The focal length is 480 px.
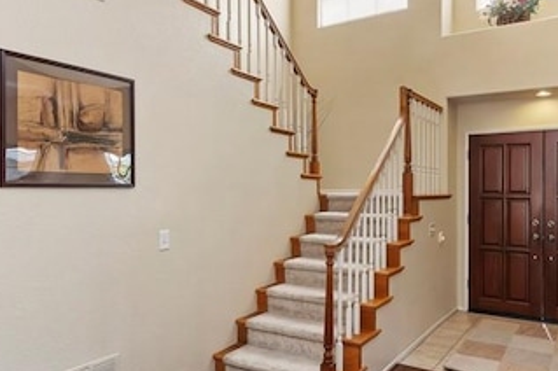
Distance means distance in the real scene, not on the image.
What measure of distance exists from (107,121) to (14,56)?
59 centimetres

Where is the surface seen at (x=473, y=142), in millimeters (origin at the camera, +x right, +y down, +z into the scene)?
(2257, -493, 5461)

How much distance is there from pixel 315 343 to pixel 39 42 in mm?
2590

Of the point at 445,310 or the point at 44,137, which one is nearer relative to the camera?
the point at 44,137

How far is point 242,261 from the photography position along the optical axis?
389 centimetres

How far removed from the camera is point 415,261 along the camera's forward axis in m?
4.22

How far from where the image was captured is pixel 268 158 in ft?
13.8

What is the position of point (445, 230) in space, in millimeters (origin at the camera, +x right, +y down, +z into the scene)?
(1785, 478, 5042)

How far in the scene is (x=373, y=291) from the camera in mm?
3685

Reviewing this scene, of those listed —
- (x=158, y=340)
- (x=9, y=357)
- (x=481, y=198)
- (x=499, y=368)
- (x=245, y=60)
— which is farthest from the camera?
(x=481, y=198)

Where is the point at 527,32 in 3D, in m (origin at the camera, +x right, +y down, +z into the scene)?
(2.42, -1.48, 4.58)

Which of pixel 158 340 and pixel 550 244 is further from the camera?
pixel 550 244

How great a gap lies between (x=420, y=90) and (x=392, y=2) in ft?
3.98

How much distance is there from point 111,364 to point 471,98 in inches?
170

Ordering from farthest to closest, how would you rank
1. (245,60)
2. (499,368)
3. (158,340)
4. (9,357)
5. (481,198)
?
(481,198) → (245,60) → (499,368) → (158,340) → (9,357)

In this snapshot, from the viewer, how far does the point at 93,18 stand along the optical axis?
9.29ft

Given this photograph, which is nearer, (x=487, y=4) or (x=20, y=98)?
(x=20, y=98)

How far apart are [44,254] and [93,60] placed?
113 cm

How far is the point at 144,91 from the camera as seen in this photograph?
3121 mm

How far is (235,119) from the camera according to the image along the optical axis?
3.85 meters

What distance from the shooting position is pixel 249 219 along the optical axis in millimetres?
3966

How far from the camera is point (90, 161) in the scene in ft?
9.16

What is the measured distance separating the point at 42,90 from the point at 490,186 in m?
4.62
